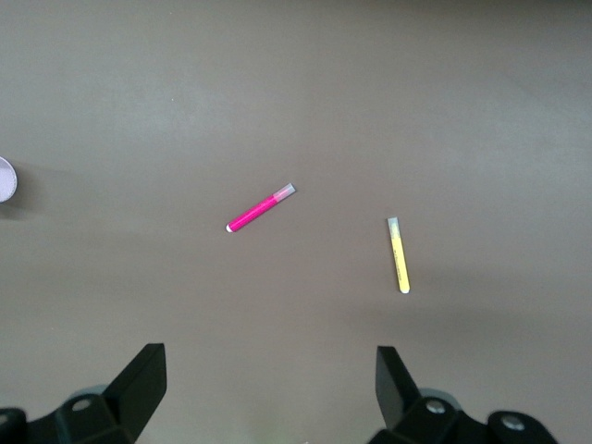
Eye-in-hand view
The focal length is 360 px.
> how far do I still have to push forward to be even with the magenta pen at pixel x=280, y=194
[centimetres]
44.2 centimetres
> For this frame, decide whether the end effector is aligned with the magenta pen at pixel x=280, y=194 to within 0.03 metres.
no
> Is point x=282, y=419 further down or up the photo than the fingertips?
down
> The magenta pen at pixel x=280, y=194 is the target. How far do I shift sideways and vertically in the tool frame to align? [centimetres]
1.4 centimetres left and 5.7 centimetres up
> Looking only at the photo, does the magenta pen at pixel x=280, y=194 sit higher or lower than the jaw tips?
higher
